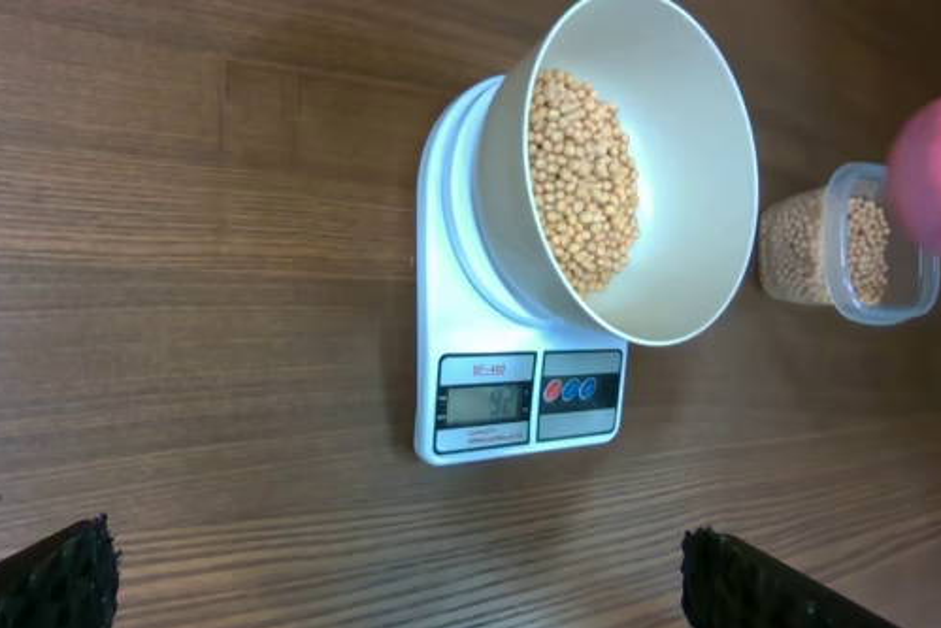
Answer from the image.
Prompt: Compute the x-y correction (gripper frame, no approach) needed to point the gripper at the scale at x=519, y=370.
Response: In gripper coordinates, pointing the fingers straight at the scale at x=519, y=370 calls for a shift of 0.060 m right and 0.097 m down.

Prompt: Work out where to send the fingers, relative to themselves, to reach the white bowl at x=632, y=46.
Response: In the end effector's own frame, reaching the white bowl at x=632, y=46 takes a move of 0.114 m right, 0.071 m up and 0.281 m forward.

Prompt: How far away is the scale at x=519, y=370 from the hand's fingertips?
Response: Straight-line range from the fingertips to the scale at x=519, y=370: 0.263 m.

